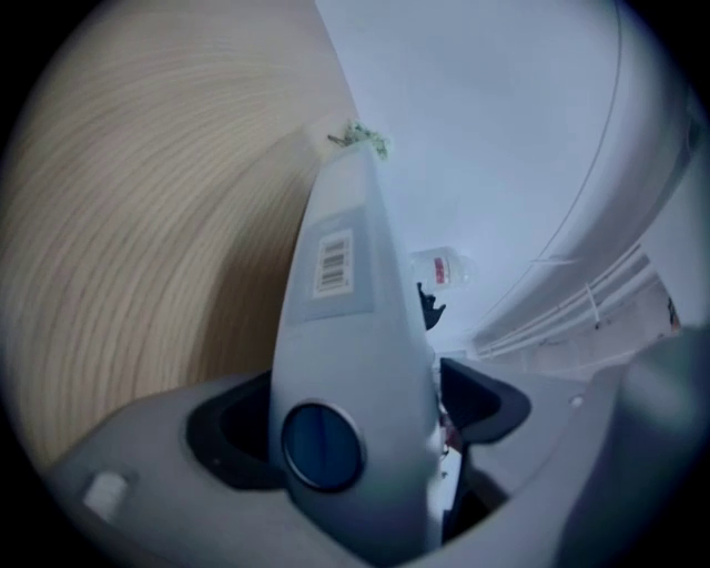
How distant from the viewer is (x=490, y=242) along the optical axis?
117.6 cm

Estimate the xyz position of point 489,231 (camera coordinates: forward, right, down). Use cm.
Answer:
(107.2, 100.9, -40.0)

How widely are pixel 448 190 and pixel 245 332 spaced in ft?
3.579

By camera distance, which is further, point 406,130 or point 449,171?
point 449,171

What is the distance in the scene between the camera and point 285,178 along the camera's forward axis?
14.5 cm

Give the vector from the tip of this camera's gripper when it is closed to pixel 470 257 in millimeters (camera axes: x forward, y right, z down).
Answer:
(1269, 1029, -287)

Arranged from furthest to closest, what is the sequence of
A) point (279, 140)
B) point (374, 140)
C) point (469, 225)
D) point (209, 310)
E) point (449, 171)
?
point (469, 225), point (449, 171), point (374, 140), point (279, 140), point (209, 310)

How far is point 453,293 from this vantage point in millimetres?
2033

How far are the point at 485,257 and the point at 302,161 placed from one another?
173.9cm

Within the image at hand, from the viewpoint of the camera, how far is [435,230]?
1.107 m

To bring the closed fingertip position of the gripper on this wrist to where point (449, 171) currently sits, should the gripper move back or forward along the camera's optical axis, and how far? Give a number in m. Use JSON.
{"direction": "forward", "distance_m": 0.608}

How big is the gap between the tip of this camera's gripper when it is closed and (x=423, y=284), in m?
1.289

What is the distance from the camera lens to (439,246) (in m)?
1.264

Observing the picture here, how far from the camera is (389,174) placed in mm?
767

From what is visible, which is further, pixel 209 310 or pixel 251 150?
pixel 251 150

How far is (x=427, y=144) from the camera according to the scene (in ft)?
2.005

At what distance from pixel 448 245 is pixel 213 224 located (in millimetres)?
1444

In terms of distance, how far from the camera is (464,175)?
0.728 metres

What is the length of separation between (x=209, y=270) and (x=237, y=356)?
0.182 feet

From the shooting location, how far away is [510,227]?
1.013 meters

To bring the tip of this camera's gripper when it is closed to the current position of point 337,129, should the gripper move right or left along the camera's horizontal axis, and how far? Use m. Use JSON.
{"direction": "left", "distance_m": 0.055}

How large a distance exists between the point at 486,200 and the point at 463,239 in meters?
0.370

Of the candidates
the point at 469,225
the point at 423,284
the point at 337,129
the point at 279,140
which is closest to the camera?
the point at 279,140

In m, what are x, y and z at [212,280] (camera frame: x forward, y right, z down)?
(0.079, -0.085, -0.002)

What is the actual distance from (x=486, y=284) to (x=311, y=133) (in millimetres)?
2370

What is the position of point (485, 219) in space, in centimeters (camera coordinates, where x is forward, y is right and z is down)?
(97.7, 89.1, -45.2)

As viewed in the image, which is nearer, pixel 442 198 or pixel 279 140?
pixel 279 140
